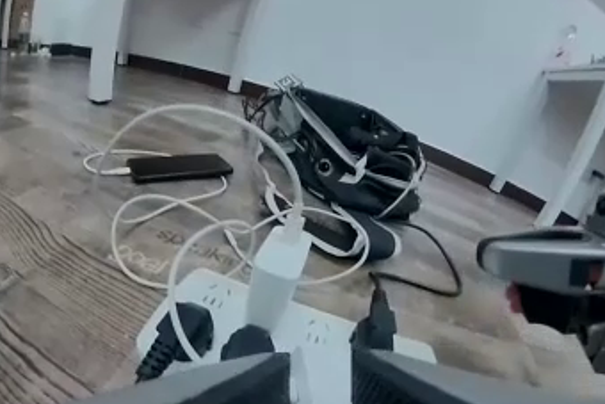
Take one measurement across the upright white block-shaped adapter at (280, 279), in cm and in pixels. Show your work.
Real span ~ 2.7 cm
Edges: (253, 269), (296, 285)
Span in pixels = sqrt((296 - 253)**2 + (285 - 269)**2) = 46 px
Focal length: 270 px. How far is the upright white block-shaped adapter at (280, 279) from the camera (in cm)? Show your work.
Distance from the camera = focal length * real span / span in pixels = 270 * 2.7 / 46 = 15.8 cm
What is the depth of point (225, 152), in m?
0.568
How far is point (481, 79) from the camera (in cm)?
121.0
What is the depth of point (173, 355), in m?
0.127
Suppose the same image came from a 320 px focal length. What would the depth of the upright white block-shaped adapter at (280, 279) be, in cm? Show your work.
Distance from the camera = focal length * real span / span in pixels = 320 * 2.7 / 46 = 18.8 cm
